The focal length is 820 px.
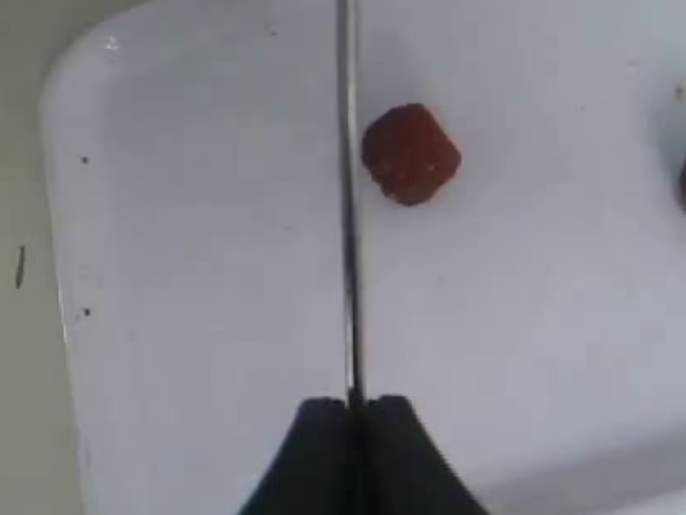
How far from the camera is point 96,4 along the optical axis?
0.938 ft

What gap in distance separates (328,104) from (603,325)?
10.2 cm

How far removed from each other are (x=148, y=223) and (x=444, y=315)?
0.094 m

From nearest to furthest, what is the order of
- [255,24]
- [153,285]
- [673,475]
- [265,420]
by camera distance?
1. [673,475]
2. [265,420]
3. [153,285]
4. [255,24]

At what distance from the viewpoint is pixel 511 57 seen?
236mm

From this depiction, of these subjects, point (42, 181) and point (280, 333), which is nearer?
point (280, 333)

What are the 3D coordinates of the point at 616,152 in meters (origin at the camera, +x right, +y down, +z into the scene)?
(0.073, -0.028, 0.219)

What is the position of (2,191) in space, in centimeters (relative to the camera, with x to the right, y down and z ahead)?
(-11.0, -2.1, 26.8)

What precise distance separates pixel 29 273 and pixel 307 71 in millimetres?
106

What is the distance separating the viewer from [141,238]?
0.246m

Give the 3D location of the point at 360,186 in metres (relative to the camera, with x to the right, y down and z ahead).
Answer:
(0.005, -0.020, 0.233)

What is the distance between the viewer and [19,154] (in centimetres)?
27.1

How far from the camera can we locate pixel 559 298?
210mm

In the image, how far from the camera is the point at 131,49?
0.882 feet

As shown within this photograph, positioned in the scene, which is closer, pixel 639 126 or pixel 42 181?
pixel 639 126

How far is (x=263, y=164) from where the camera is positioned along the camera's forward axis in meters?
0.245

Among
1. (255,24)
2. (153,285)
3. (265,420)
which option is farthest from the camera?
(255,24)

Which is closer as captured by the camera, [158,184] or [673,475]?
[673,475]

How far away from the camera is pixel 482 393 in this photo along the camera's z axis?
0.207 metres

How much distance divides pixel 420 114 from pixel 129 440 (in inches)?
4.63

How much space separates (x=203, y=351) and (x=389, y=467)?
14.1cm

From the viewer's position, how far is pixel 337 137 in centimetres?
24.2

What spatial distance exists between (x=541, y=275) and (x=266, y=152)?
88 mm
